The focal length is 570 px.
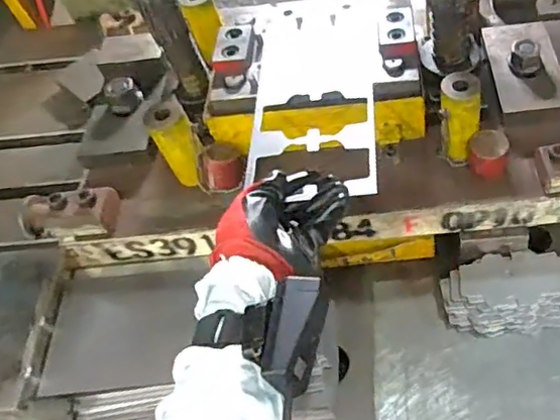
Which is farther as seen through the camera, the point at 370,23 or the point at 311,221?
the point at 370,23

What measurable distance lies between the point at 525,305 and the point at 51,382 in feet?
1.565

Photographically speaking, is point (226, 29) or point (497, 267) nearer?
point (497, 267)

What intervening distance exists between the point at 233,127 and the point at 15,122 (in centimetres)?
53.5

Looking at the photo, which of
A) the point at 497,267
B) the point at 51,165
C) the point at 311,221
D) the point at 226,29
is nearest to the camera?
the point at 311,221

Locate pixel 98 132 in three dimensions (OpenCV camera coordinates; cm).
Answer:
(-20.6, -9.5, 73.4)

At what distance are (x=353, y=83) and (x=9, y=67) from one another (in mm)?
775

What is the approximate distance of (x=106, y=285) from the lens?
65.6 cm

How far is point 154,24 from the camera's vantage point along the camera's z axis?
2.035ft

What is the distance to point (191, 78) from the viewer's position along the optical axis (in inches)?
27.02

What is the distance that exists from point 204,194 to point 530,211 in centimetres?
35.3

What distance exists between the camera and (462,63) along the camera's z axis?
0.623m

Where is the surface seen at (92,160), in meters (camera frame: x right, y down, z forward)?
(-0.210, -0.062, 0.730)

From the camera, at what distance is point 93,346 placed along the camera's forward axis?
64.0 cm

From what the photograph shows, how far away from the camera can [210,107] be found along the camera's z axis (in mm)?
638

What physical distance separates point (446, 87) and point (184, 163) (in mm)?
288

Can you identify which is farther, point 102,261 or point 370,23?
point 102,261

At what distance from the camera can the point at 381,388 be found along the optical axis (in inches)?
24.47

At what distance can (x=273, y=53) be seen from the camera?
0.640m

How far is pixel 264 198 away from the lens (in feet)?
1.558

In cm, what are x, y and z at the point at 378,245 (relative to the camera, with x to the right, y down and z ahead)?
(11.8, 4.0, 65.6)

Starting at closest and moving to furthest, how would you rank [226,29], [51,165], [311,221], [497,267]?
[311,221], [497,267], [226,29], [51,165]

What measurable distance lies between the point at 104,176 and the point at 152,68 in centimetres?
16.1
